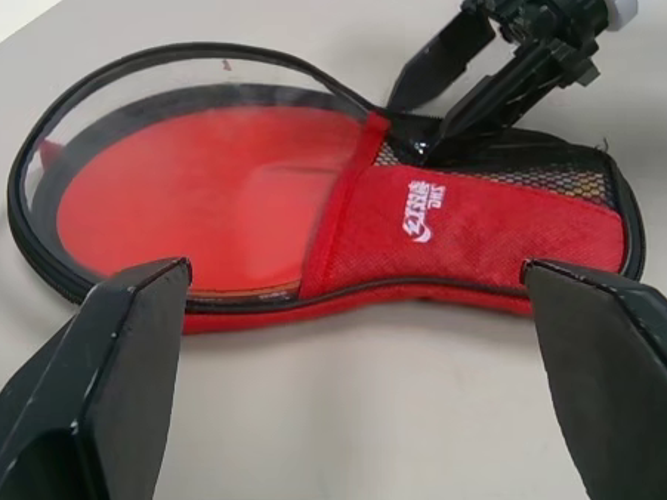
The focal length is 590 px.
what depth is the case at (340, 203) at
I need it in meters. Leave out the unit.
0.254
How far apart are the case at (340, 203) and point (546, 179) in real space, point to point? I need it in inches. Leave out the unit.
3.7
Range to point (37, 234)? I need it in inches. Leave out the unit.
9.8
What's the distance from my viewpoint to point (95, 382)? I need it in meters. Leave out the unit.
0.062
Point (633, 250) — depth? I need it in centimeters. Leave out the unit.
23.2
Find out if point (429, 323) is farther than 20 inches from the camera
no
